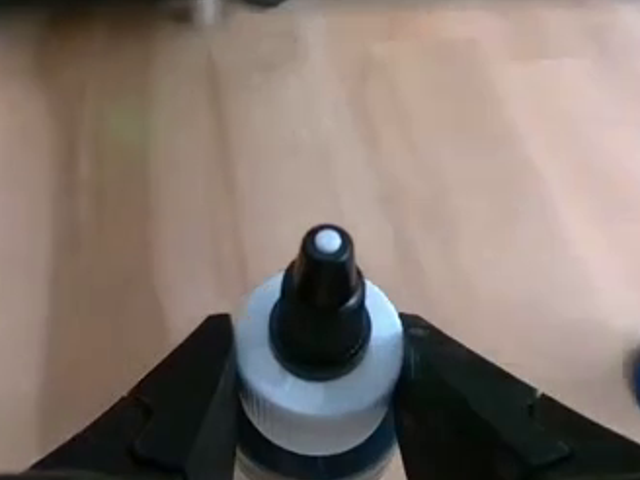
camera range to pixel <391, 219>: 238 mm.
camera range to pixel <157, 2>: 287 mm.
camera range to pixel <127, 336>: 197 mm.
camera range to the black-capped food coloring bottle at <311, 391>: 94 mm.
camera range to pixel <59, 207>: 219 mm.
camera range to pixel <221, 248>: 220 mm.
